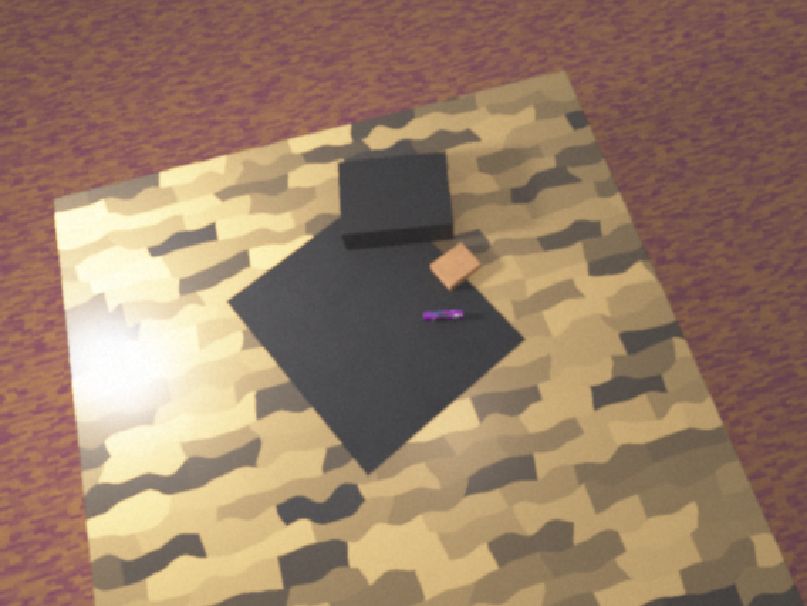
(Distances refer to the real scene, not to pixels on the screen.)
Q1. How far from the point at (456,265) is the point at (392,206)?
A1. about 14.4 cm

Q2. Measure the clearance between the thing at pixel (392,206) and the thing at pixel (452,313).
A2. about 13.3 cm

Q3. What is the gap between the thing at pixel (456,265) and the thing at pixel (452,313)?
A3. about 4.1 cm

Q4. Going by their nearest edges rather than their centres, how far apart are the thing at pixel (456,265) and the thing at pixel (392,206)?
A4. about 1.8 cm

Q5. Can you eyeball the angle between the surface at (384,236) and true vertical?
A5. about 2 degrees

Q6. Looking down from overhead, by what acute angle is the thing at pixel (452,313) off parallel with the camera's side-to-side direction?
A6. about 2 degrees

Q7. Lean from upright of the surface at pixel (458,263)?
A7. about 90 degrees

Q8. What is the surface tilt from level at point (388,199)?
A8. about 0 degrees

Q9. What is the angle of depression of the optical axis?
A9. about 68 degrees

